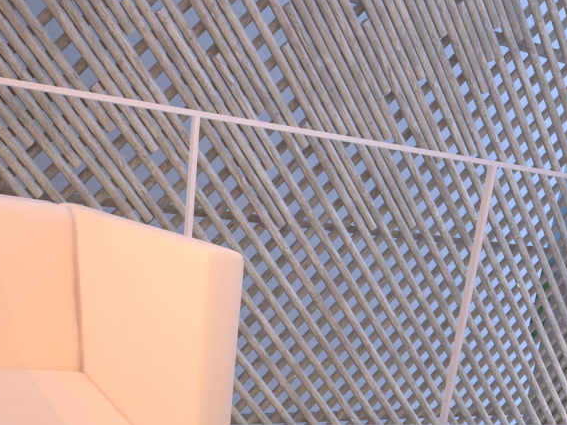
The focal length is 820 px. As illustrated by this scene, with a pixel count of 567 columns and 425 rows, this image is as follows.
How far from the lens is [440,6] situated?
3.57m

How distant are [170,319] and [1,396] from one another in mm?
177

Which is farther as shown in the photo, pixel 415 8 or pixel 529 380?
pixel 529 380

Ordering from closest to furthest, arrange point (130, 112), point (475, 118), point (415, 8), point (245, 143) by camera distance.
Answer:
point (130, 112), point (245, 143), point (415, 8), point (475, 118)

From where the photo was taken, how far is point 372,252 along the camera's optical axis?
3.52 metres

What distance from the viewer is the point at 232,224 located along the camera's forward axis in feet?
10.7

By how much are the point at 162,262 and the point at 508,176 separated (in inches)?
134

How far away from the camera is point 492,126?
3756 millimetres

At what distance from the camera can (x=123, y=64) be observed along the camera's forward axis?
2.96 metres

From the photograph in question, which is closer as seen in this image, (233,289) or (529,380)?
(233,289)

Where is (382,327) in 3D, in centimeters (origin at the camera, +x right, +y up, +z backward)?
(42, -46, -357)

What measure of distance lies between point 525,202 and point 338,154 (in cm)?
106

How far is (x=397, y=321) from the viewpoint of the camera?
3.60 meters

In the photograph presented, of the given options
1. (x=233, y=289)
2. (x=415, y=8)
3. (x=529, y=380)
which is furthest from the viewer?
(x=529, y=380)

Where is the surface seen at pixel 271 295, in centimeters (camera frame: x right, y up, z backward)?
(-5, -30, -328)

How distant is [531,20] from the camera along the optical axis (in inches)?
204

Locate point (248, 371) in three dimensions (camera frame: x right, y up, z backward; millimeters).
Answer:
(-138, -586, -3256)

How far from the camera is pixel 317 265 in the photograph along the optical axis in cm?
338

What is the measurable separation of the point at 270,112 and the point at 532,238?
1.44 m

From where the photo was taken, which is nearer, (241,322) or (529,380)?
(241,322)

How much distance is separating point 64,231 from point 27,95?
2062 mm

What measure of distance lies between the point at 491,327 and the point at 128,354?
3413mm

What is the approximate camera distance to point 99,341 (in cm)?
77
